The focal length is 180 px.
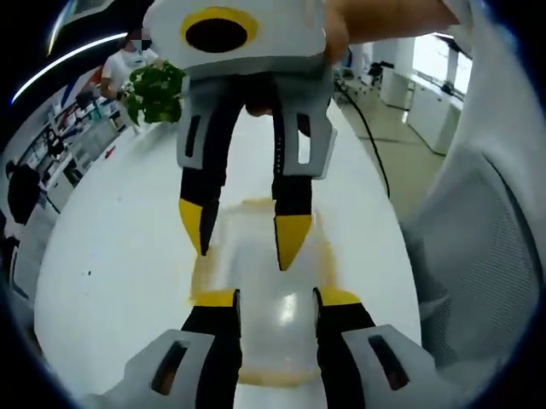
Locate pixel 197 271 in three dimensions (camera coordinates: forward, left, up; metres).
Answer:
(0.220, 0.110, -0.090)

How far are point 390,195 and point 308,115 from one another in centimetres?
158.2

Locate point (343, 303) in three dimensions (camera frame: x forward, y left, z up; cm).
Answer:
(8.1, -3.5, -5.2)

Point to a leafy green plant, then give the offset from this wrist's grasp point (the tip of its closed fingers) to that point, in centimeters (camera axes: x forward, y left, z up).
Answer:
(155, 92), offset (24.9, 36.6, 39.4)

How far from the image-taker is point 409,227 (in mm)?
229

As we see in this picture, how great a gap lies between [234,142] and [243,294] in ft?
1.154

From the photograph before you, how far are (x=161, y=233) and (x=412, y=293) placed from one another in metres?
0.397

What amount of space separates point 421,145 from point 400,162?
32.32 inches

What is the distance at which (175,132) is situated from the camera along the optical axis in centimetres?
52.7

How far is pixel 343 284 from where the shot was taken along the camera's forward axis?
19.8 centimetres

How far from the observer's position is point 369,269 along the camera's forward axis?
8.04 inches

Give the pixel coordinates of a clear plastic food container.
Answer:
(264, 298)

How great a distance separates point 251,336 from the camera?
165 mm

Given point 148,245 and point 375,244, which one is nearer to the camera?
point 375,244

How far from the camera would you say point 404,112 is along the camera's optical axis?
2572mm

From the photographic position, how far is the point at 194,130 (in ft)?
0.337

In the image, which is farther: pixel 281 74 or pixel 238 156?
pixel 238 156

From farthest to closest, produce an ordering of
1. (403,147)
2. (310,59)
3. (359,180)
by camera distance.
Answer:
(403,147), (359,180), (310,59)

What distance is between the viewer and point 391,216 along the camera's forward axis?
25.3cm

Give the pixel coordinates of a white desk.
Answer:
[119, 256]
